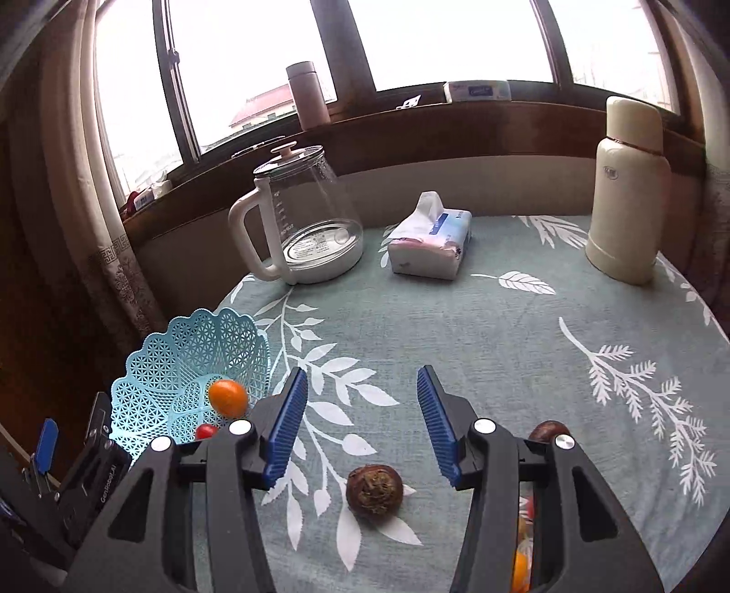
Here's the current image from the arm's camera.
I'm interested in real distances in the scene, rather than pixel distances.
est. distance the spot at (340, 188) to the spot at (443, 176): 0.238 metres
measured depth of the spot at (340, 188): 0.399 metres
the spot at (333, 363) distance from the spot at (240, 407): 0.105 metres
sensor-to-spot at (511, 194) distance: 0.492 metres
